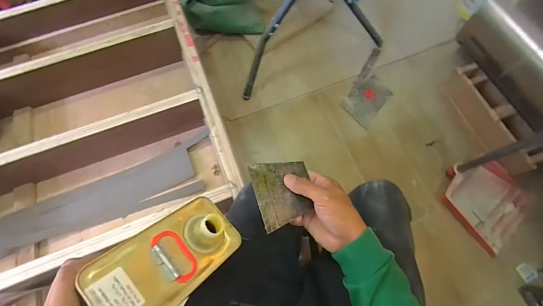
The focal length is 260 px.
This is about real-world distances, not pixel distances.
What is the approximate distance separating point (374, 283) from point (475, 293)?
0.768 meters

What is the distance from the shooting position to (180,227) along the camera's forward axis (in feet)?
1.055

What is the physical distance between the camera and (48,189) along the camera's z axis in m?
0.782

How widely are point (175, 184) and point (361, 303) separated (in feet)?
2.027

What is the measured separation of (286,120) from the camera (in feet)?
3.462

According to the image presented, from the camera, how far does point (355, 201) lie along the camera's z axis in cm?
46.1

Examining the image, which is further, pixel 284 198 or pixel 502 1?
pixel 502 1

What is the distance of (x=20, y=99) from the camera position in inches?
34.28

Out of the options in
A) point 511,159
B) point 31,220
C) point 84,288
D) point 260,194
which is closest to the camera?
point 84,288

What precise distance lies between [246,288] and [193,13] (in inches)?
41.30

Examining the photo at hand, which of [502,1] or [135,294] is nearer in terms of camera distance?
[135,294]

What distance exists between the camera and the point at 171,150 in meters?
0.806

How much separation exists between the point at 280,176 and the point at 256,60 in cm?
74.7

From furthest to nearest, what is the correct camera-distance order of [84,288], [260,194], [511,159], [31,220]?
1. [511,159]
2. [31,220]
3. [260,194]
4. [84,288]

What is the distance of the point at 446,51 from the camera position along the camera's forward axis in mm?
1024

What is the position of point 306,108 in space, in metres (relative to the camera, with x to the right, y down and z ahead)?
(0.143, -0.180, 1.049)

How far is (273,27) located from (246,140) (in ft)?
1.429

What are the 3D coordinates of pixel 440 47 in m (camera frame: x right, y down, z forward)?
(0.705, -0.442, 1.082)

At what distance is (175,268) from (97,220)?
0.623m

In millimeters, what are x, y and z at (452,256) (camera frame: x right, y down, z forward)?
(606, 347, 868)

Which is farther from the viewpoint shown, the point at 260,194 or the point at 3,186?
the point at 3,186

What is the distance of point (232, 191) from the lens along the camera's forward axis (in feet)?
2.032

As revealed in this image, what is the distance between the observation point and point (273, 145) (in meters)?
1.050
